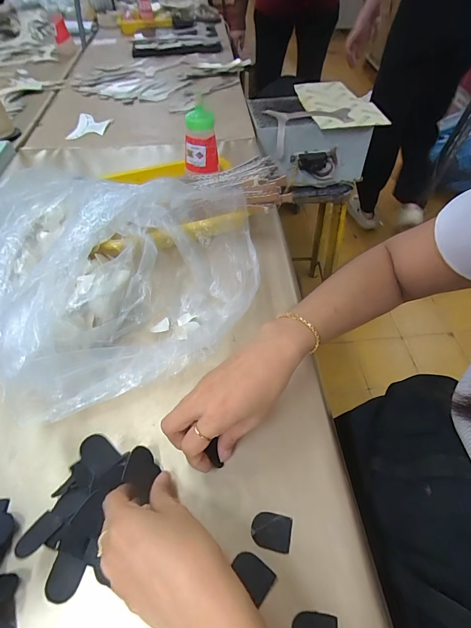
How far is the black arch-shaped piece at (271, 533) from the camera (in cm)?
29.0
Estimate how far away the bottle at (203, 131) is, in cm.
52.6
